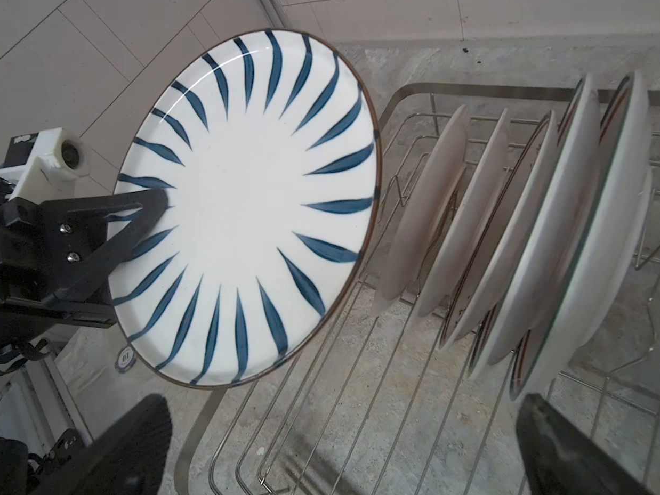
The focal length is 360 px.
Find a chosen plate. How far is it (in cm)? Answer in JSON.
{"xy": [254, 140], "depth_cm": 23.0}
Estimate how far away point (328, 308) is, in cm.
16.9
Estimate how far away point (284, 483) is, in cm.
33.5
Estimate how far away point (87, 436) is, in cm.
46.3
